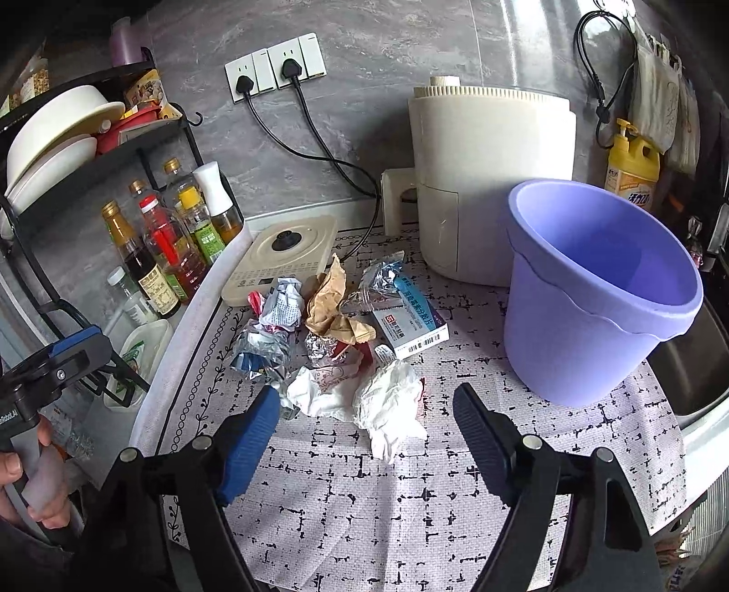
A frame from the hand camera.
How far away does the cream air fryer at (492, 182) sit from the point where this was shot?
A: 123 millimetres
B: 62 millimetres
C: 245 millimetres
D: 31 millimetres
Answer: C
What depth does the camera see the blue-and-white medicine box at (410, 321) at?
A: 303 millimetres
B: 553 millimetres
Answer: A
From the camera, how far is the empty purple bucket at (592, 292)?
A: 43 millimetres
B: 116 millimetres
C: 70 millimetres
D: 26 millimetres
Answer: B
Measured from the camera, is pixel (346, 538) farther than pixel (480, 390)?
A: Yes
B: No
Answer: B
